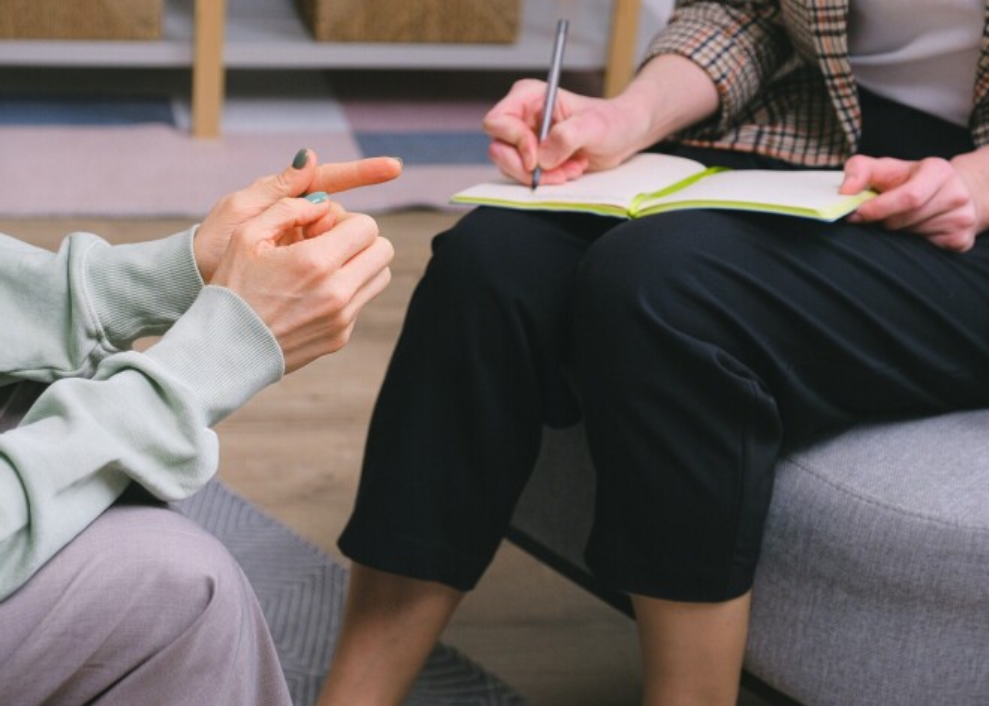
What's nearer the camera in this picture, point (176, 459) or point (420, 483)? Point (176, 459)
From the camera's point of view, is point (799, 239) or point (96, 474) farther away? Point (799, 239)
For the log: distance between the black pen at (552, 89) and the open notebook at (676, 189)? ~11 centimetres
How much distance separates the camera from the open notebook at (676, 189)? ~155 centimetres
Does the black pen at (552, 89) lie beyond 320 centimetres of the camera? No
